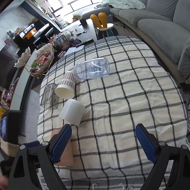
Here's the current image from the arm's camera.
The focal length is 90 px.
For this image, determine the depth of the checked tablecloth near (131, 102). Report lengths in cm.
Somewhere near 24.5 cm.

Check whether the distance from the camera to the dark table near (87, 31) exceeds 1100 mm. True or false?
False.

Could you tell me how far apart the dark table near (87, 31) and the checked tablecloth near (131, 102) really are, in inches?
roughly 36.7 in

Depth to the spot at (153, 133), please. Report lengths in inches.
7.2 in.

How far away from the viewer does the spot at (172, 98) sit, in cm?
It's about 19.8 cm away.

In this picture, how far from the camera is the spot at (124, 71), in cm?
It's 29.9 cm away.

